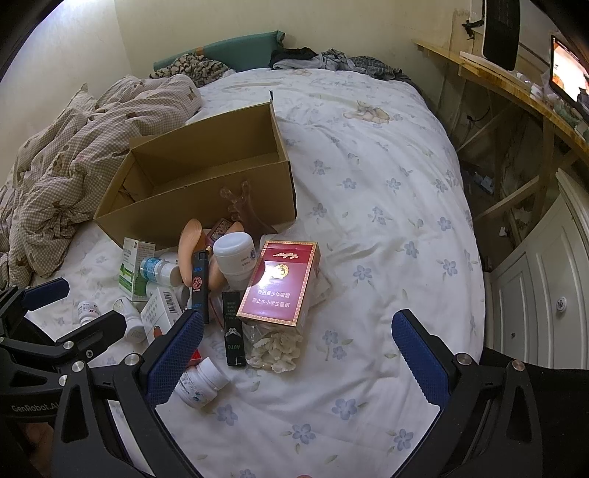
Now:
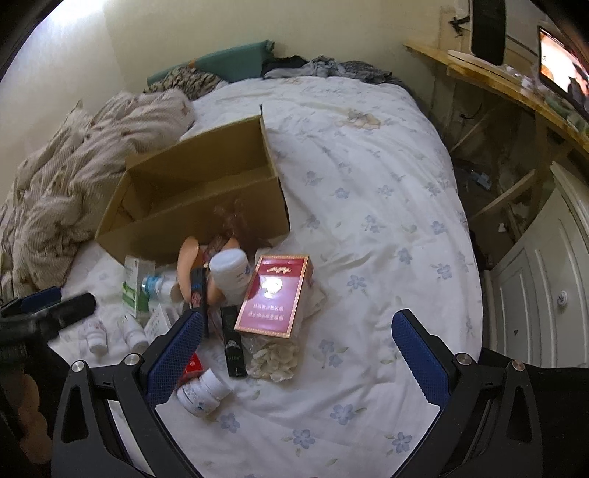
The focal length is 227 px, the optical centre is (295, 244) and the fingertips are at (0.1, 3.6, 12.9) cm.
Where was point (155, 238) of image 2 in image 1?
[157, 220]
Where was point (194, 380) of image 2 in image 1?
[192, 369]
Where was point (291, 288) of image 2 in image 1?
[298, 274]
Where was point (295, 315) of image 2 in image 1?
[302, 302]
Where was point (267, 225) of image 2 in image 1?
[272, 214]
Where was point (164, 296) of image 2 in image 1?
[163, 280]
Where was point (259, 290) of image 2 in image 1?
[264, 276]
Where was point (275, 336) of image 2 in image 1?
[280, 324]
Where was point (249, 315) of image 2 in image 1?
[253, 301]
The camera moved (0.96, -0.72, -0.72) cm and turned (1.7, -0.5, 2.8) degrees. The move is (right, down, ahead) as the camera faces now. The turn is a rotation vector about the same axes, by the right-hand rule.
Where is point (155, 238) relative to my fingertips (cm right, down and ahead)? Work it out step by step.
Same point in image 1: (157, 220)
Lens distortion: too large to triangulate
Depth by eye ~ 26.1 cm
Right of the camera ~ -18.6 cm
Down from the camera ~ -0.8 cm
From the fingertips = (right, down, depth) - fingertips = (-18.6, -0.8, 26.1) - (0.1, 3.6, 12.9) = (-18.7, -4.4, 13.2) cm
Between the fingers? no
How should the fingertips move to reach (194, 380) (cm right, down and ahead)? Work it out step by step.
Same point in image 1: (192, 369)
Lens distortion: too large to triangulate
Depth by eye ~ 17.8 cm
Right of the camera ~ -9.9 cm
Down from the camera ~ 13.4 cm
From the fingertips = (right, down, depth) - fingertips = (-9.9, 13.4, 17.8) - (0.1, 3.6, 12.9) = (-10.0, 9.8, 4.9) cm
Between the fingers? no
